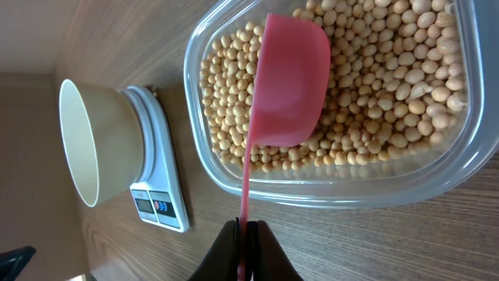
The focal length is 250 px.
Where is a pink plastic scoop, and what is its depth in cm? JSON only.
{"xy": [291, 79], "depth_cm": 11.8}
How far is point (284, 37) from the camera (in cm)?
11.8
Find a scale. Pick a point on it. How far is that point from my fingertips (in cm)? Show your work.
Where the fingertips would meet: pixel (246, 233), depth: about 9.5 cm
Scale: pixel (154, 190), depth: about 37.1 cm
Ahead = object depth - fingertip depth = 37.1 - 9.5 = 27.6 cm
Right of the fingertips: about -13.5 cm
Down from the fingertips: about 3.9 cm
Distance = sqrt(ahead^2 + right^2 + down^2) = sqrt(27.6^2 + (-13.5)^2 + 3.9^2) = 31.0 cm
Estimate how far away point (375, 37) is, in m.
0.129
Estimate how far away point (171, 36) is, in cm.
31.9
